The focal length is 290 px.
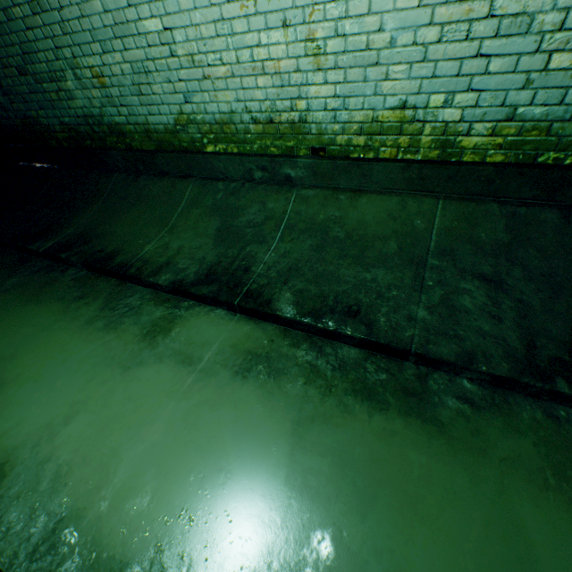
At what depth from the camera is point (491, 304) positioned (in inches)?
72.6

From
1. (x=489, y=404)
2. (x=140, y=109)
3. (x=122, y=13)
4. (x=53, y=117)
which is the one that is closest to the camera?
(x=489, y=404)

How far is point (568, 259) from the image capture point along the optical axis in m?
1.89

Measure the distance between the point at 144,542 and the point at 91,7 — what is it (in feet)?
13.5

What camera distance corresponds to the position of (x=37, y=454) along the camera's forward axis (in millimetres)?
1595

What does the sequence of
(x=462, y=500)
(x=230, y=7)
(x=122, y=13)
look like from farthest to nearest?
1. (x=122, y=13)
2. (x=230, y=7)
3. (x=462, y=500)

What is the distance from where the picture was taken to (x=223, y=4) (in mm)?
2213

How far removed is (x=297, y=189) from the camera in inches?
108

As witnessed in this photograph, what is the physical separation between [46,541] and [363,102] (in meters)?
3.25

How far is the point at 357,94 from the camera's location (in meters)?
2.23

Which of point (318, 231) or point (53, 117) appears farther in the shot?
point (53, 117)

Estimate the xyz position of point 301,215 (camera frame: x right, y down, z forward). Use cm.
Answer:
(14, -65, 264)

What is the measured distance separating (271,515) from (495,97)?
9.20 ft

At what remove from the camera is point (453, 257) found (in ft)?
6.87

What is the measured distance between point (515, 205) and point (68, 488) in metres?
3.30

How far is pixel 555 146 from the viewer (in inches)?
77.0

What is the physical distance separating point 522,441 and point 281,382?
4.09 ft

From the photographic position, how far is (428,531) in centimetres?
119

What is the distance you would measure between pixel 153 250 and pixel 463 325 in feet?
8.81

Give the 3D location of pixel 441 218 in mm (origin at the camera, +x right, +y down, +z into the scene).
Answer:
(1221, -528, 2238)

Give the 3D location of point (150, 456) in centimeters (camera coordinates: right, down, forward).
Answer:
(-72, 91, 153)

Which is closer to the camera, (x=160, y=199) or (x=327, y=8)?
(x=327, y=8)

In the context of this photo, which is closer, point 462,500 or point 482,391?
point 462,500
